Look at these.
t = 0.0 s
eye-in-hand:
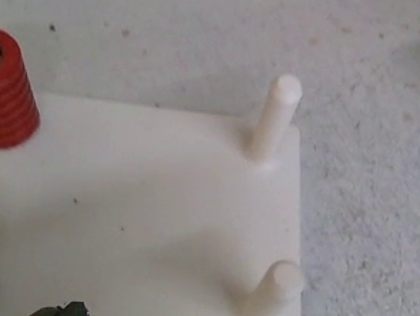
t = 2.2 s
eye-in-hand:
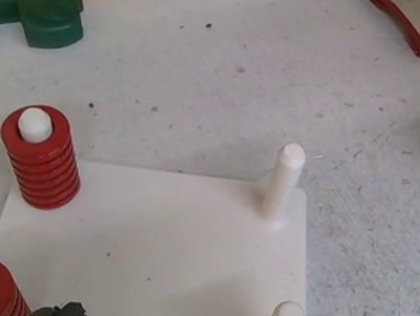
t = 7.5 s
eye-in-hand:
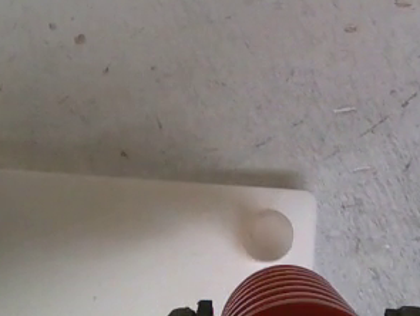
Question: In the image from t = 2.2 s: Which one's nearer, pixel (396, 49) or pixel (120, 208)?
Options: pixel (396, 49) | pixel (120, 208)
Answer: pixel (120, 208)

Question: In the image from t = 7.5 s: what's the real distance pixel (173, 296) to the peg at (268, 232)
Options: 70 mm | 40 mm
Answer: 40 mm

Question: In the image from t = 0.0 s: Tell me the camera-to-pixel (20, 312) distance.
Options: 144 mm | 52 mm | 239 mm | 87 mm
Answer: 239 mm

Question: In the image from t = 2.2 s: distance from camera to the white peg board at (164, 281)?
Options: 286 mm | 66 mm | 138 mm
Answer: 286 mm

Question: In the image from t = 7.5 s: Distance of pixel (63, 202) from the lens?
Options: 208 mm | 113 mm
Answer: 208 mm

